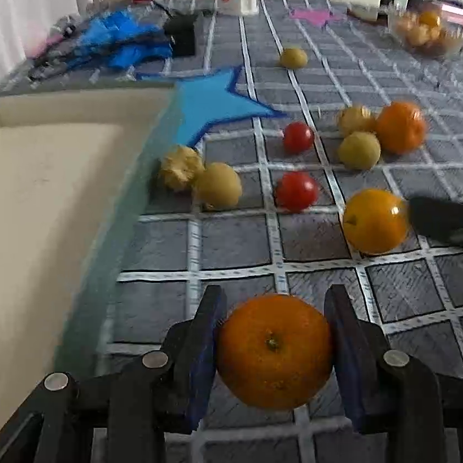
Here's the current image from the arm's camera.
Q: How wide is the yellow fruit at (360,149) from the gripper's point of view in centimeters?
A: About 2.8 centimeters.
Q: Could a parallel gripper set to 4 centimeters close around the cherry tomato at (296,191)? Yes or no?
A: Yes.
